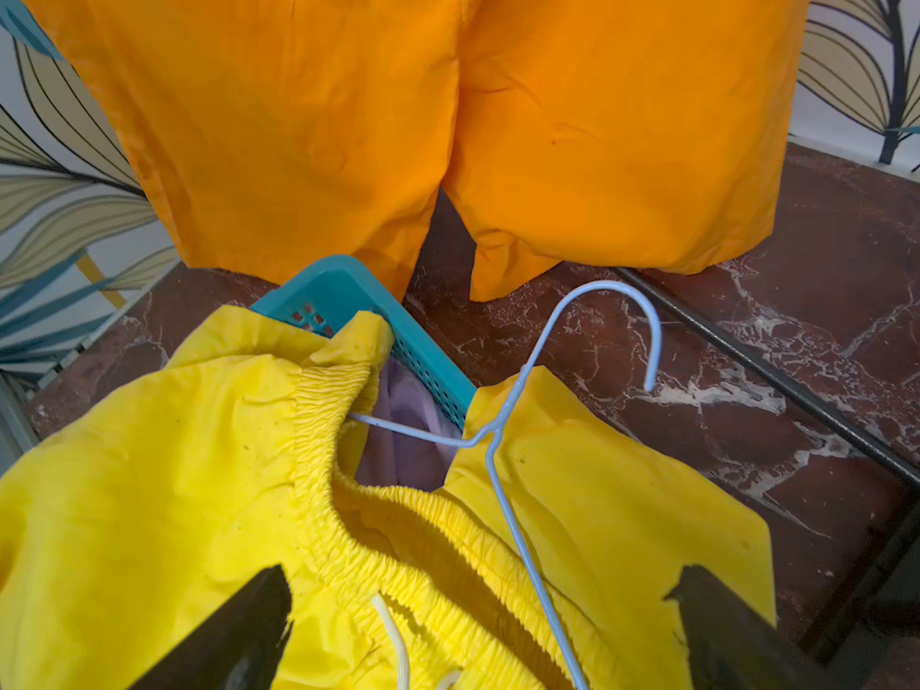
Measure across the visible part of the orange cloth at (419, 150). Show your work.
Physical size ~ 53.2 cm
Edge pixels: (125, 150), (783, 150)
Apparent size = 783 - 125 = 658 px
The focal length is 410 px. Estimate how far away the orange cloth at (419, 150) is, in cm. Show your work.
Distance from the camera = focal length * physical size / apparent size = 410 * 53.2 / 658 = 33.1 cm
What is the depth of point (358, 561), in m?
0.186
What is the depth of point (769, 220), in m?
0.339
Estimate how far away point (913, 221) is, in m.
0.367
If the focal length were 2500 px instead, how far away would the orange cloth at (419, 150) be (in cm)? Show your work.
Distance from the camera = focal length * physical size / apparent size = 2500 * 53.2 / 658 = 202.1 cm
